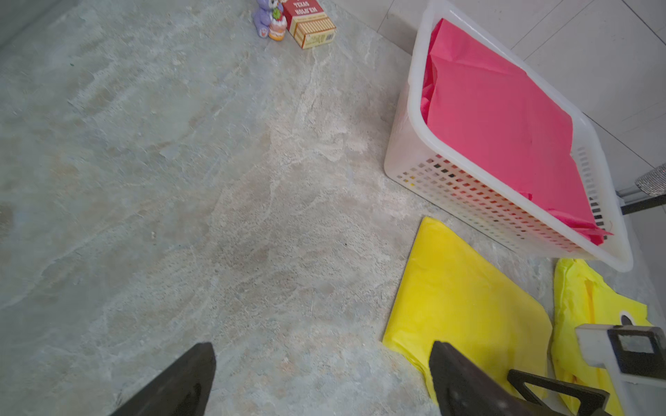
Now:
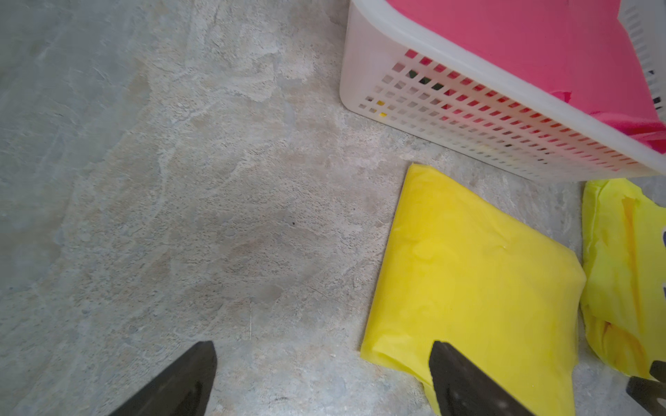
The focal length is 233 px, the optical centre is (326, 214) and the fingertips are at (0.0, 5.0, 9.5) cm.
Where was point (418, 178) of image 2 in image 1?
[429, 226]
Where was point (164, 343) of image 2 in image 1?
[258, 304]
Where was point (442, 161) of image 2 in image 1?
[448, 224]
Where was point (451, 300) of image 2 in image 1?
[449, 318]
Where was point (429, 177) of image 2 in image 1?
[437, 227]
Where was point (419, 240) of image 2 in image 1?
[428, 269]
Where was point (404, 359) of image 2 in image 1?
[413, 351]
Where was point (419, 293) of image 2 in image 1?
[427, 309]
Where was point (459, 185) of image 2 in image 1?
[457, 237]
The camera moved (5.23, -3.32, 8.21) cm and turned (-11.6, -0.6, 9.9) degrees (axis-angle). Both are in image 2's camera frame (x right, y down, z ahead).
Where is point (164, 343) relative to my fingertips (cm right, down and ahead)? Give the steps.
In image 1: (258, 304)
Lens distortion: small
With the camera's turn undone = (258, 304) rotated by (11.6, 0.6, -9.9) degrees = (276, 262)
Disparity in x = 276 - 164 = 112 px
Pixels from centre = 276 - 326 = -50 px
Depth = (focal length * move right - pixels from centre * move ahead) / disparity = (233 * 5.23 - (-50) * 8.21) / 112 = (1218.59 - (-410.5)) / 112 = 1629.09 / 112 = 14.5 cm
Right of the camera ≈ -10.1 cm
Down from the camera ≈ 7.5 cm
From the fingertips = (right, down, depth) - fingertips = (-10.1, 7.5, 14.5) - (0.0, 5.0, 9.5) = (-10.1, 2.5, 5.0) cm
Between the fingers? no
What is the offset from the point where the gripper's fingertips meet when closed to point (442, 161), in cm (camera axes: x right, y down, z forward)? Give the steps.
In image 1: (448, 224)
Lens distortion: small
With the camera's turn undone = (448, 224) rotated by (11.6, 0.6, -9.9) degrees = (450, 155)
Disparity in x = 450 - 442 = 8 px, too small to triangulate
Depth ≈ 24.6 cm
Right of the camera ≈ 12.3 cm
Down from the camera ≈ -5.3 cm
From the fingertips = (right, down, depth) - fingertips = (12.3, -5.3, 24.6) - (0.0, 5.0, 9.5) = (12.3, -10.3, 15.1) cm
Between the fingers? no
